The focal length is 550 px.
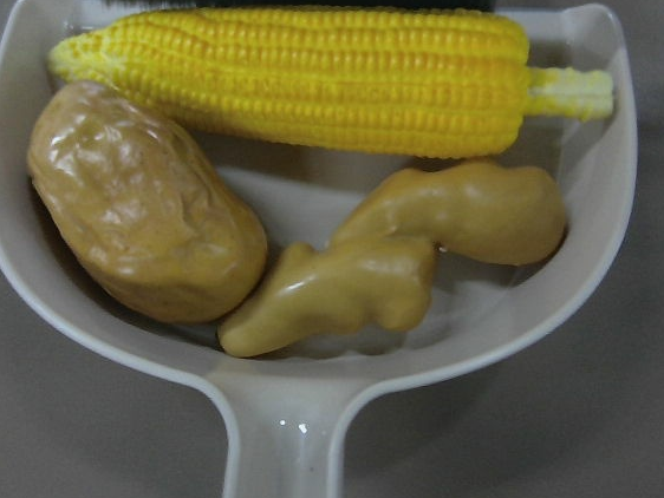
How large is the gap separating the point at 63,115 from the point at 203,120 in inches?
1.85

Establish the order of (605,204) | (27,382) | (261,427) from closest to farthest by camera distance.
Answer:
(261,427)
(605,204)
(27,382)

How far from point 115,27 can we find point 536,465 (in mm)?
228

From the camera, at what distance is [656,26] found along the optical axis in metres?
0.24

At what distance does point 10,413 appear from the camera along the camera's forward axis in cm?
21.0

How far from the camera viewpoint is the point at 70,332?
0.541 ft

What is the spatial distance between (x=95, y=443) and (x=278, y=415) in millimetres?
84

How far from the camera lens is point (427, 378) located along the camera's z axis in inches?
6.62

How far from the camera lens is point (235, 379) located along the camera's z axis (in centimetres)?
17.4

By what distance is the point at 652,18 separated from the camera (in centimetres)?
24.2

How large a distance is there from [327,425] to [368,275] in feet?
0.17

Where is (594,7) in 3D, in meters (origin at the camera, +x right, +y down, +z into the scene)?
(0.107, -0.099, 0.225)

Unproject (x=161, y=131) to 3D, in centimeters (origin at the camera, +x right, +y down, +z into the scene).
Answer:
(-5.8, -4.0, 18.7)

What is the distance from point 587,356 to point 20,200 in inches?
8.63

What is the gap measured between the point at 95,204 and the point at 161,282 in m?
0.03

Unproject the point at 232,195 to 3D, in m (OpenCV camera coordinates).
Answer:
(-0.035, -0.019, 0.196)

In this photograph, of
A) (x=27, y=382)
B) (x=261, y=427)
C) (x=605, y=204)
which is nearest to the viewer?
(x=261, y=427)

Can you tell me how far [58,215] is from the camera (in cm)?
18.5

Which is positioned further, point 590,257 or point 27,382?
point 27,382

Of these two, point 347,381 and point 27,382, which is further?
point 27,382

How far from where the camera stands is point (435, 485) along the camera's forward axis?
0.667ft

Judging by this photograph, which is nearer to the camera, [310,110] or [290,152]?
[310,110]

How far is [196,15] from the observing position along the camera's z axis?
0.660ft
